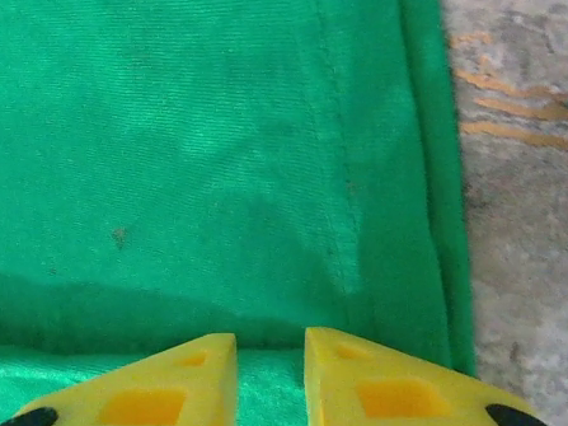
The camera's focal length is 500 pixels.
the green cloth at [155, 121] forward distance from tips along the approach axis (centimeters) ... 3.7
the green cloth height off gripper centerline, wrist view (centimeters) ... 3.3 up
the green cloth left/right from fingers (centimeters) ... 2.6 to the left
